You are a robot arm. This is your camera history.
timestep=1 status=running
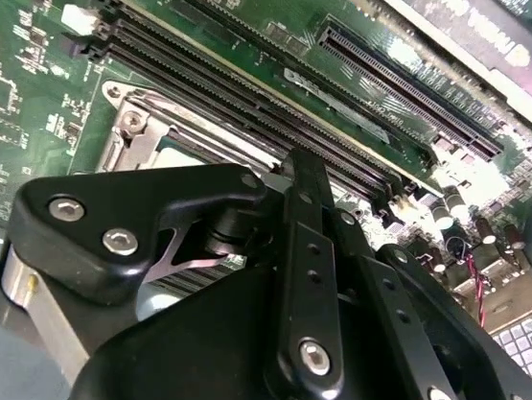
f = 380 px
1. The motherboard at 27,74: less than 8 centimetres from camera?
Nope.
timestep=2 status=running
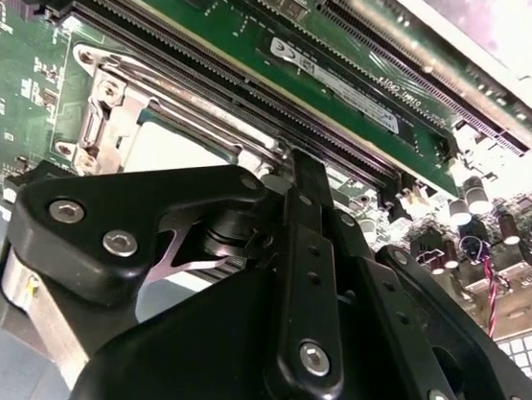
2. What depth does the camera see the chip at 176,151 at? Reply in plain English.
It's about 15.7 centimetres away.
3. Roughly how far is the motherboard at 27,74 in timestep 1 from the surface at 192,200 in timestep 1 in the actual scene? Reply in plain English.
Straight line: 11.5 centimetres.
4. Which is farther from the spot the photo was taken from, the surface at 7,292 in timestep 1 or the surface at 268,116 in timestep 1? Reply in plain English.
The surface at 268,116 in timestep 1, by depth.
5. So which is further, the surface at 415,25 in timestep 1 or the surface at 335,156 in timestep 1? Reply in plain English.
I'd go with the surface at 335,156 in timestep 1.
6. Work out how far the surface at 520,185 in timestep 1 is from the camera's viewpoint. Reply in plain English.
Depth: 17.3 centimetres.
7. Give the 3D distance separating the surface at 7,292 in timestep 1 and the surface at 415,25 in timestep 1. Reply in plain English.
Approximately 9.8 centimetres.
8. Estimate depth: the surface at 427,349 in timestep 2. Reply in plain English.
Around 7.5 centimetres.
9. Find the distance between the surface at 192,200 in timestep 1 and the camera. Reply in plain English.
It's about 9.4 centimetres away.
